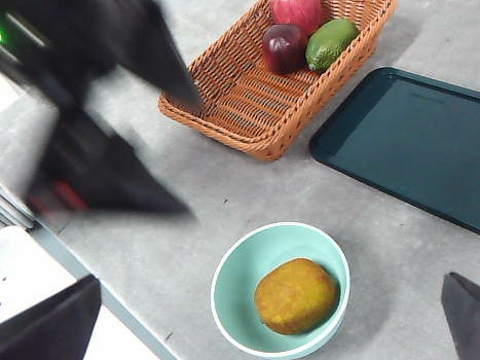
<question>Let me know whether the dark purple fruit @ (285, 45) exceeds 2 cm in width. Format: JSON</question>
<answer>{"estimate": true}</answer>
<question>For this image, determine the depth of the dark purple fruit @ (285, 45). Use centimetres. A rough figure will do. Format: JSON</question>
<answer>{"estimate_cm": 58}</answer>
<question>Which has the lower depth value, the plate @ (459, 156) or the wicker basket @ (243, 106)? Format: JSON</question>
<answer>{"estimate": "plate"}</answer>
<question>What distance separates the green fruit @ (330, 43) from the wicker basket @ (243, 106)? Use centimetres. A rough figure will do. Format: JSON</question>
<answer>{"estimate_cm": 14}</answer>
